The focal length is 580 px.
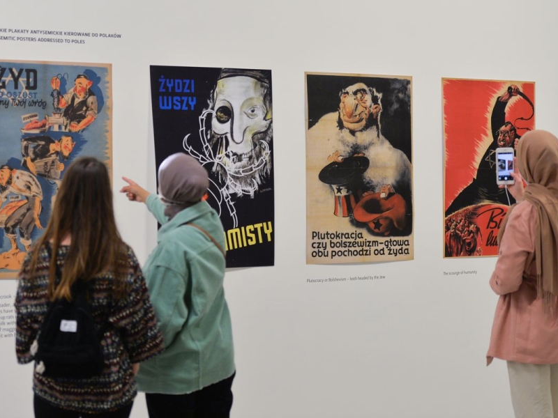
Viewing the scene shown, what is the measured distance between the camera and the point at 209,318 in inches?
86.3

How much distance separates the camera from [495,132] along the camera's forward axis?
3.56m

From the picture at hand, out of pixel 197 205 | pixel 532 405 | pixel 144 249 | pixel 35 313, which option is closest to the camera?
pixel 35 313

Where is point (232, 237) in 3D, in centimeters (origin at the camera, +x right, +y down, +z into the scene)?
(-25, 15, 313)

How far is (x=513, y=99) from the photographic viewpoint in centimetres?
361

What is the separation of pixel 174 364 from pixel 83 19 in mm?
1806

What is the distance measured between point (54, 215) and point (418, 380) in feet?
8.15

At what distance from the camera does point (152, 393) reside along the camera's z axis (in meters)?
2.12

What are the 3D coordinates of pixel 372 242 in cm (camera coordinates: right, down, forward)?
(54, 20, 338)

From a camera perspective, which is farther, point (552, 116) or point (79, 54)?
point (552, 116)

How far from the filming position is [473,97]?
11.6 feet

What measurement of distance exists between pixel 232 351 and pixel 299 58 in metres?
1.70

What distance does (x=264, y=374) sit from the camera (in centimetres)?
323

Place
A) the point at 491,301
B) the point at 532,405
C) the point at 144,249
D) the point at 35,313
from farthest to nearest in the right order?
the point at 491,301 > the point at 144,249 > the point at 532,405 > the point at 35,313

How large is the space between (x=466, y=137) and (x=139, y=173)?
193 centimetres

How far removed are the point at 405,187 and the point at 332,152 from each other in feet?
1.64

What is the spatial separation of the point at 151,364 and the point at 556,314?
5.57 feet

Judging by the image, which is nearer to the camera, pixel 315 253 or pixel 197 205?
pixel 197 205

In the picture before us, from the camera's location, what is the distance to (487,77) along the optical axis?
11.7 ft

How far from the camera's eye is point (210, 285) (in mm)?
2101

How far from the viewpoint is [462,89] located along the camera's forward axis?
11.5 feet

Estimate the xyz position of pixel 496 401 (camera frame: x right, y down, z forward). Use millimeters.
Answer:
(1352, 1200, 3642)

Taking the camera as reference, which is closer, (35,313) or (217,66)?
(35,313)
